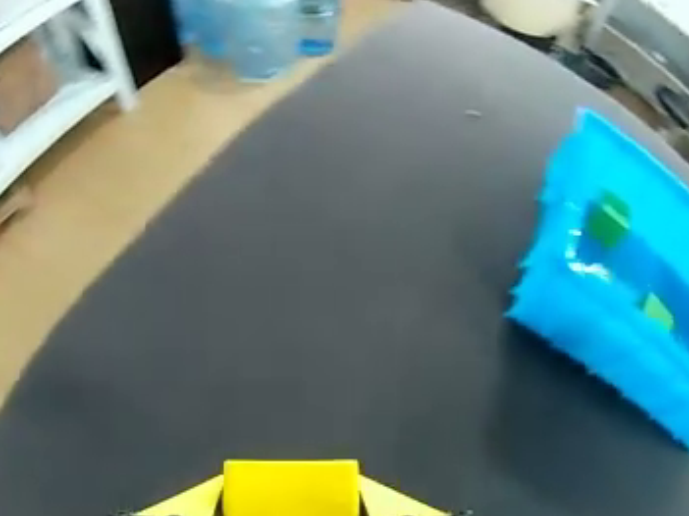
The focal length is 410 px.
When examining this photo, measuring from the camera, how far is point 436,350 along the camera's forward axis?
0.747 ft

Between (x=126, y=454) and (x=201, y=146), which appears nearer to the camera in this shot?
(x=126, y=454)

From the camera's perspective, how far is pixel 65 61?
3.902ft

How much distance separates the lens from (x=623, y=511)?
0.621 ft

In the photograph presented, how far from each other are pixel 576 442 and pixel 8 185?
4.683 feet

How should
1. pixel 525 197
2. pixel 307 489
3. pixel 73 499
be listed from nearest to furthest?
pixel 307 489
pixel 73 499
pixel 525 197

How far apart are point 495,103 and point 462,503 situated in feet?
1.128

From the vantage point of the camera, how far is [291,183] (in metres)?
0.274

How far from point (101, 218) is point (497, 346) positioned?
1147mm

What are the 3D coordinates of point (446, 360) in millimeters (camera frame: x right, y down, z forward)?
(59, 56, 226)

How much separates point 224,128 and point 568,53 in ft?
5.294

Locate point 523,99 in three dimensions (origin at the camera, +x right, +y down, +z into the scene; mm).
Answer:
(187, -170, 381)

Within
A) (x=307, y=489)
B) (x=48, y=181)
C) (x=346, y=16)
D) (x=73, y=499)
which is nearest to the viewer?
(x=307, y=489)

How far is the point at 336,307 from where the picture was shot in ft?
0.761

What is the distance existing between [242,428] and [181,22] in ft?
5.348

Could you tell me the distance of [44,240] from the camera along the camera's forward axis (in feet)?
3.245

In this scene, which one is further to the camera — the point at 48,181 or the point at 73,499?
the point at 48,181

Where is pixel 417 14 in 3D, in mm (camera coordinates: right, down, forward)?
(99, -308, 451)

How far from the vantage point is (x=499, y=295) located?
0.253 meters

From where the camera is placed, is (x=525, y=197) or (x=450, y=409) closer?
(x=450, y=409)

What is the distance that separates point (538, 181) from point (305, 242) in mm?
207

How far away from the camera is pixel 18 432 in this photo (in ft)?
0.537

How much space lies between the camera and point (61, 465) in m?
0.161
